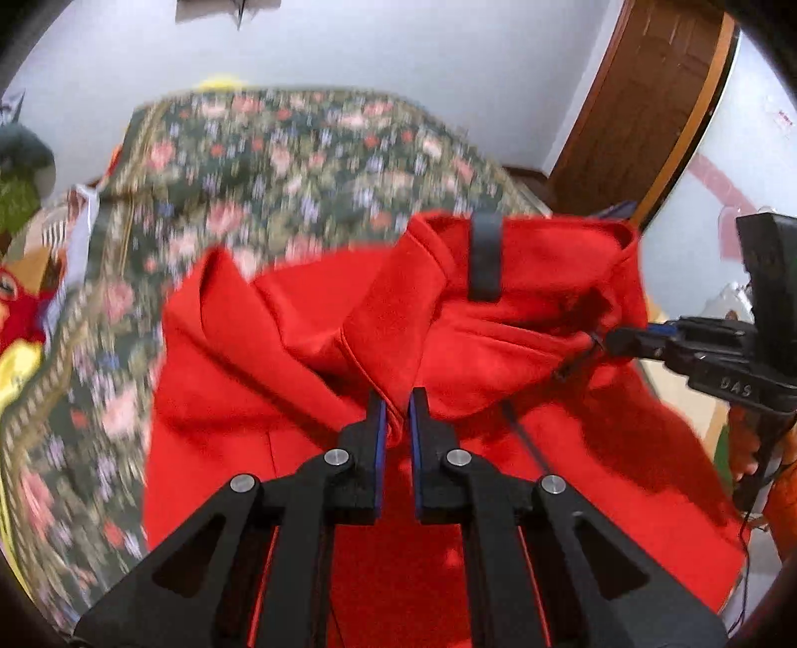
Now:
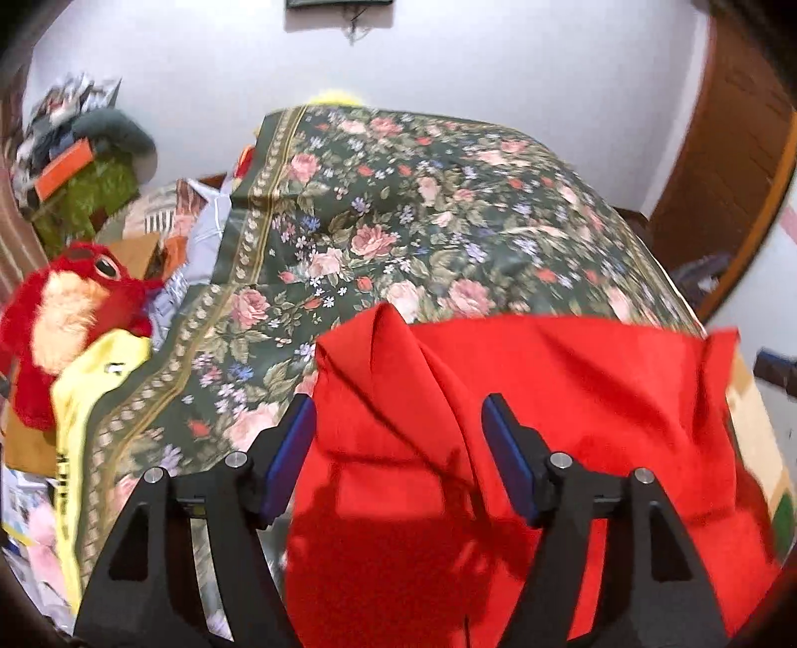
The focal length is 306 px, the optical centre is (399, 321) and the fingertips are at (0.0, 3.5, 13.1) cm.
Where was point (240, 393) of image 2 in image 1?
[109, 382]
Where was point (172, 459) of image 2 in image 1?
[58, 453]
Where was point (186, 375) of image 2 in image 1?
[67, 374]
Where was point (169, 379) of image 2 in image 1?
[55, 380]
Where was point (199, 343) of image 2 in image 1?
[78, 342]
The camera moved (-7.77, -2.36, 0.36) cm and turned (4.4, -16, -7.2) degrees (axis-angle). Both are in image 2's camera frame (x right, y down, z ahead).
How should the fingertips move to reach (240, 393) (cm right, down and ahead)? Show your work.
In image 1: (109, 382)
Lens distortion: too large to triangulate
Depth ≈ 26.2 cm
Right of the camera ≈ -15.4 cm
Down from the camera ≈ 7.0 cm
Offset = (right, down, depth) - fingertips = (-15.4, 7.0, 26.2) - (0.0, 3.5, 13.1) = (-15.4, 3.5, 13.1) cm
Between the fingers? no
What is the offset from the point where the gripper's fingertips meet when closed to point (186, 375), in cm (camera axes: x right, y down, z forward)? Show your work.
In image 1: (67, 374)
Lens distortion: too large to triangulate
Depth ≈ 25.6 cm
Right of the camera ≈ -22.0 cm
Down from the camera ≈ 5.5 cm
Offset = (right, down, depth) - fingertips = (-22.0, 5.5, 25.6) - (0.0, 3.5, 13.1) = (-22.0, 2.0, 12.5) cm
Between the fingers? no
